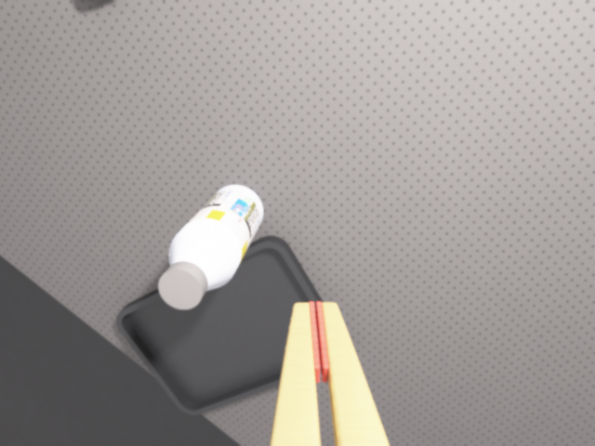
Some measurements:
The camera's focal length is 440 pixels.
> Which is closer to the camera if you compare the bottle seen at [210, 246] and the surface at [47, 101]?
The bottle seen at [210, 246]
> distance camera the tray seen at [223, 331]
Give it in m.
About 0.480 m
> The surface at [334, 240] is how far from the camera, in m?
About 0.429 m
